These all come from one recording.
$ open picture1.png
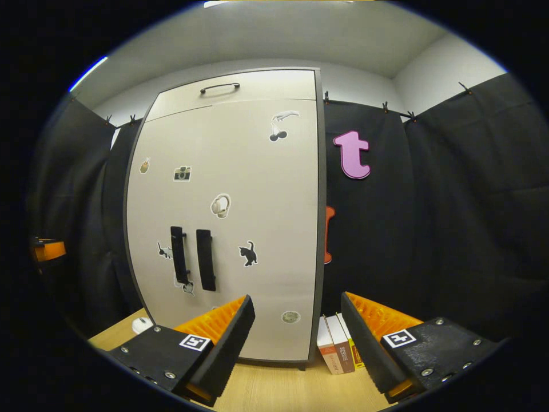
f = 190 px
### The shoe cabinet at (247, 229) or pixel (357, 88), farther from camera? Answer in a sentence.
In terms of distance to the camera, between the shoe cabinet at (247, 229) and pixel (357, 88) the larger belongs to pixel (357, 88).

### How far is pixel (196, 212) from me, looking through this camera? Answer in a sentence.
The distance from the camera to pixel (196, 212) is 0.444 meters.

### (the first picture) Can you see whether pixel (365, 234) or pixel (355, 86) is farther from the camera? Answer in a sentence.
Of pixel (365, 234) and pixel (355, 86), the one with the larger depth is pixel (355, 86).

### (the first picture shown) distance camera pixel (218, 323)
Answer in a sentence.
Looking through the camera, pixel (218, 323) is about 0.095 meters away.

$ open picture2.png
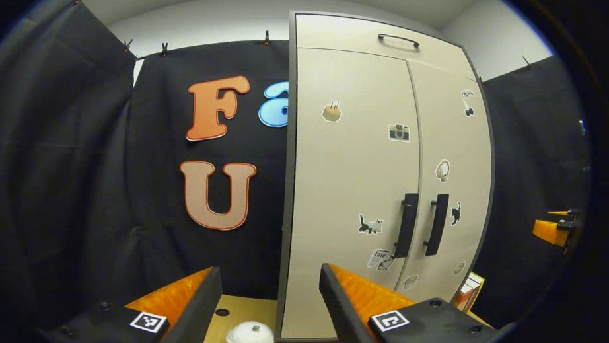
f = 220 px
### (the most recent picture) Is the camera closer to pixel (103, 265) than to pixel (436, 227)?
no

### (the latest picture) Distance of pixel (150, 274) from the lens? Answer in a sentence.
The distance from the camera to pixel (150, 274) is 0.646 meters.

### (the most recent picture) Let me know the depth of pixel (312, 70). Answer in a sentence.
The distance between the lens and pixel (312, 70) is 0.394 meters.

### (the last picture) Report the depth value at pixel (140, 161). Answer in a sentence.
The camera is separated from pixel (140, 161) by 0.688 meters.

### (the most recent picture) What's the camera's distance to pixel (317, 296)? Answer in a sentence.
In camera coordinates, pixel (317, 296) has a depth of 0.397 meters.

